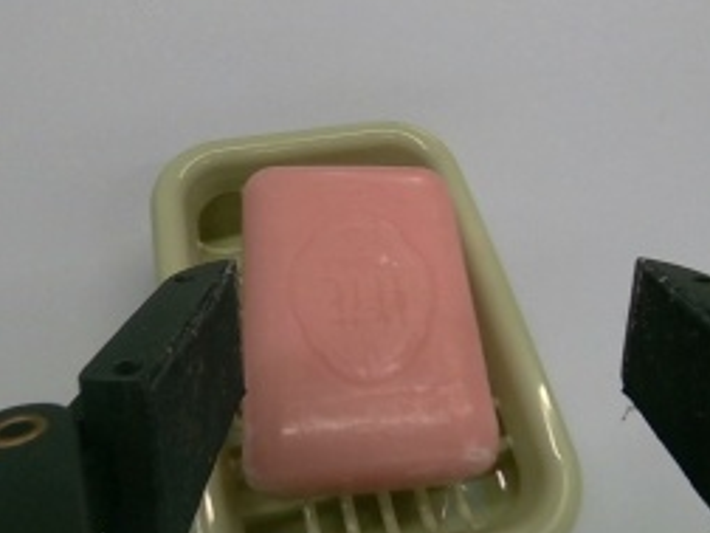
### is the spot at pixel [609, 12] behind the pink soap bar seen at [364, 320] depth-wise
Yep.

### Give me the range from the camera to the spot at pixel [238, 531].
12.6 centimeters.

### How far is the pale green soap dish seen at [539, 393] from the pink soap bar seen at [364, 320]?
4.6 centimeters.

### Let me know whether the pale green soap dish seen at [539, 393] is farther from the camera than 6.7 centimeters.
Yep.

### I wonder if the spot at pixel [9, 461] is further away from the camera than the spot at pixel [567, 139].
Nope.

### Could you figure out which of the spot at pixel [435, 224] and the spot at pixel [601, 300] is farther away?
The spot at pixel [601, 300].

